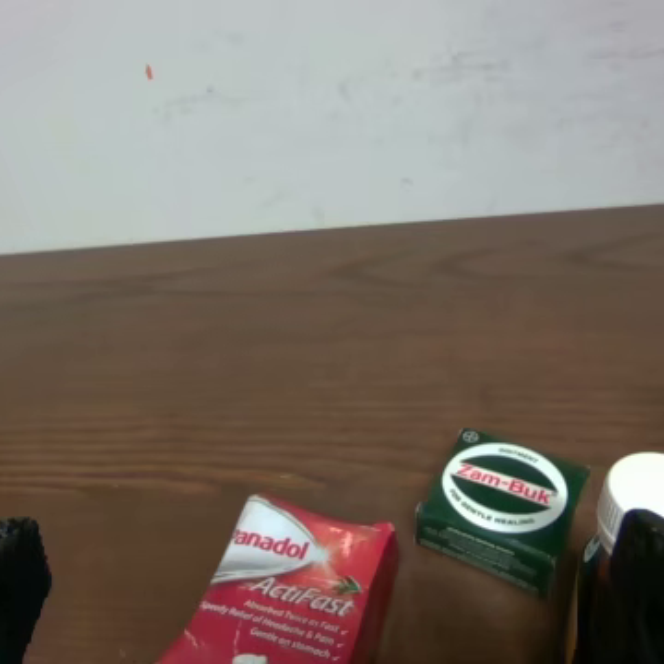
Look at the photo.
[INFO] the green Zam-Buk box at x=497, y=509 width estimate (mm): 60
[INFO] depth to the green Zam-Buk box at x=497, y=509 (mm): 267
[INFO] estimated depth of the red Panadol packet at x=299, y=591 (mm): 232
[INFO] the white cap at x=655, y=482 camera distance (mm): 165
